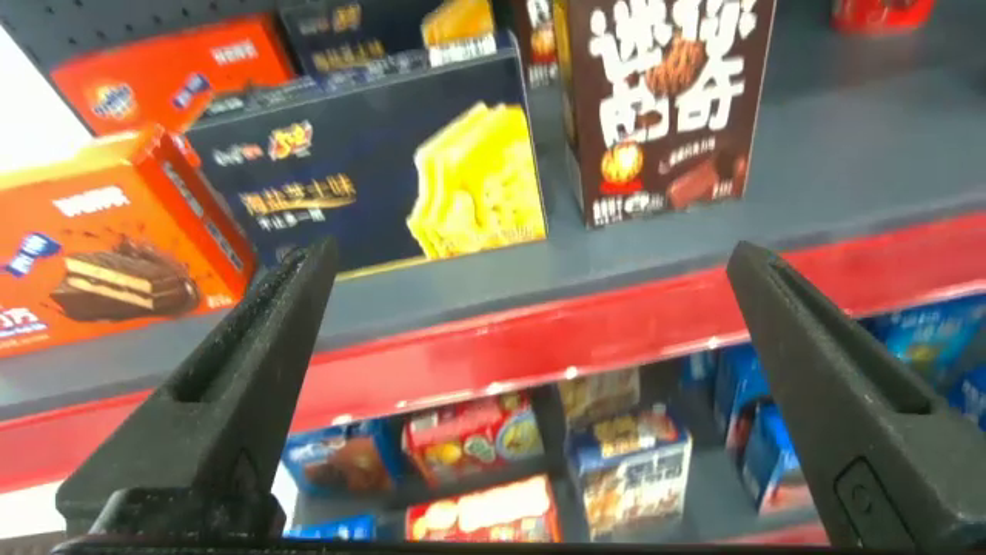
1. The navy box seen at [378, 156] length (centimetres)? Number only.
16.1
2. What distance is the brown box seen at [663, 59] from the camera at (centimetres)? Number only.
22.6
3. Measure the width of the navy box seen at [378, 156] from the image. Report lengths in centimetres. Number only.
10.8
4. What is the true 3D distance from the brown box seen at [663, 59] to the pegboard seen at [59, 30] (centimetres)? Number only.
48.5
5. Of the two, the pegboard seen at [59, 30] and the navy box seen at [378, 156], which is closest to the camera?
navy box
